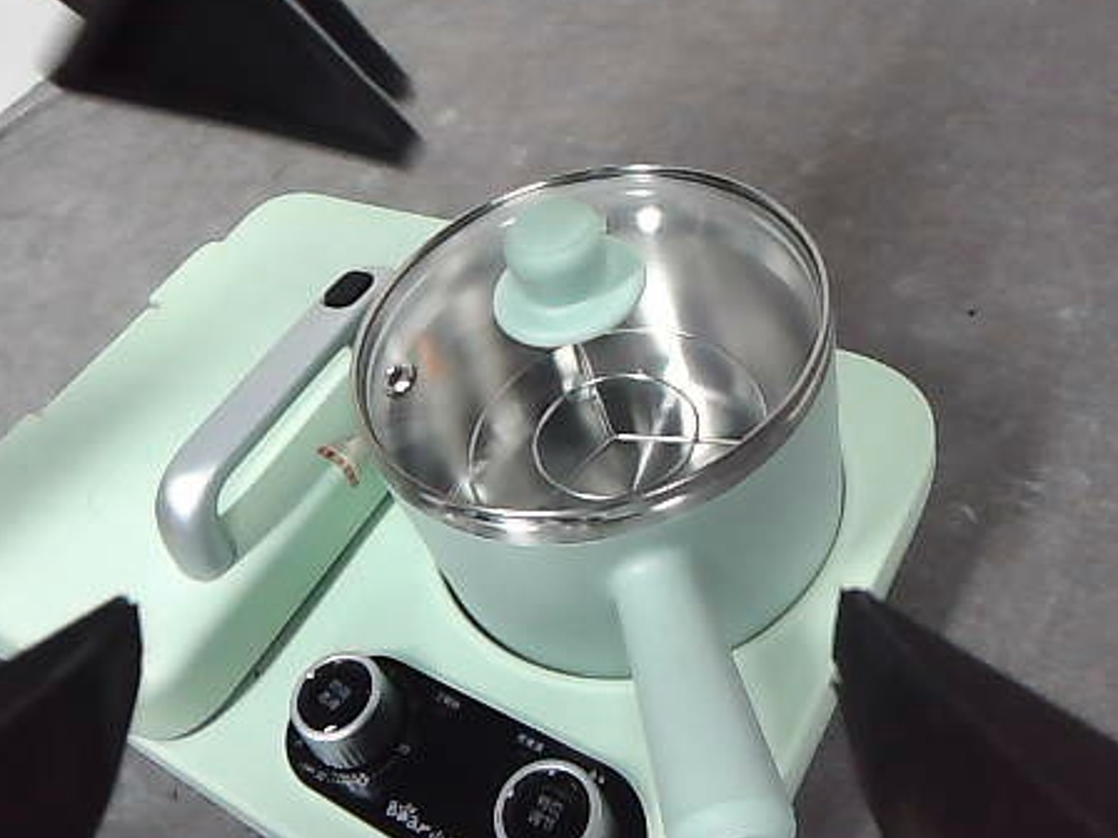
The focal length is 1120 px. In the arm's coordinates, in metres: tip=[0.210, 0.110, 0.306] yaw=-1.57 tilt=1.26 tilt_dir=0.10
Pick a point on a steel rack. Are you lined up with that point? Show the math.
Steel rack: pixel (630, 420)
Where the gripper would land if it went straight down: below the picture
Offset right in the picture ≈ -0.002 m
Offset up in the picture ≈ 0.203 m
Picture right, in the arm's axes = (cos(yaw), sin(yaw)) = (cos(-1.57), sin(-1.57)) = (0.001, -1.000)
Picture up, in the arm's axes = (-sin(yaw), cos(yaw)) = (1.000, 0.001)
Move = offset right * picture right + offset up * picture up = -0.002 * (0.001, -1.000) + 0.203 * (1.000, 0.001) = (0.203, 0.002) m
Goal = tip + move = (0.210, 0.110) + (0.203, 0.002) = (0.413, 0.112) m
Length of the move = sqrt(0.203^2 + 0.002^2) = 0.203 m
Lined up (within 0.02 m)? 0.203 >= 0.02, so no
